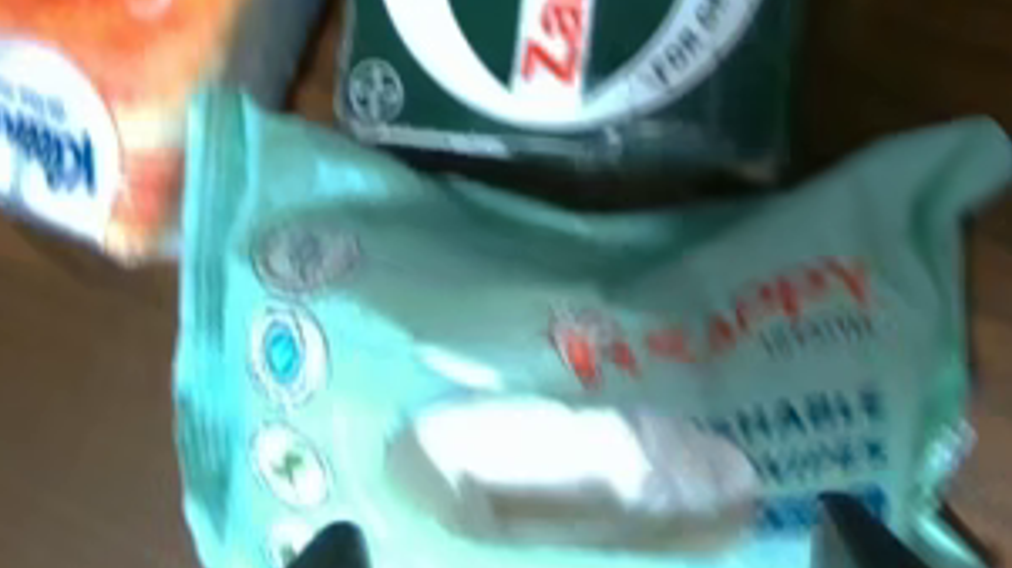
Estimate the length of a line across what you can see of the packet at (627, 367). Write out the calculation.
True span ~ 10.4 cm
Edges: (180, 348), (966, 383)
Span in pixels = sqrt((966 - 180)**2 + (383 - 348)**2) = 787 px
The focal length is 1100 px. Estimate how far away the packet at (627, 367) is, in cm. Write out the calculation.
Depth = focal length * true span / span in pixels = 1100 * 10.4 / 787 = 14.5 cm
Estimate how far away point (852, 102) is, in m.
0.164
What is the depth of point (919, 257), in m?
0.136
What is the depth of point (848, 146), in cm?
16.4
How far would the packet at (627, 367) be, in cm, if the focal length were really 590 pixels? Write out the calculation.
Depth = focal length * true span / span in pixels = 590 * 10.4 / 787 = 7.8 cm
